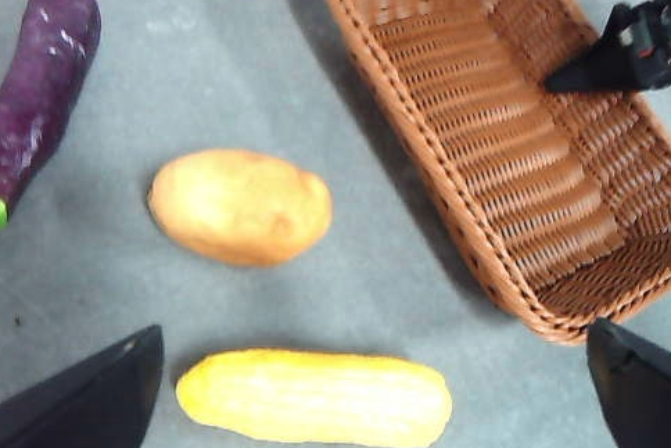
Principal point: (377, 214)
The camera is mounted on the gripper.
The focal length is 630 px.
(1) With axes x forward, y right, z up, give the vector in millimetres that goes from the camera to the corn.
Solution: (292, -53, -83)
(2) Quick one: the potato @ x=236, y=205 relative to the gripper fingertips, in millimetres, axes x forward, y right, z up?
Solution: (176, -70, 31)
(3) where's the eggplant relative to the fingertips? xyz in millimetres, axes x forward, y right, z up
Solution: (187, -172, 85)
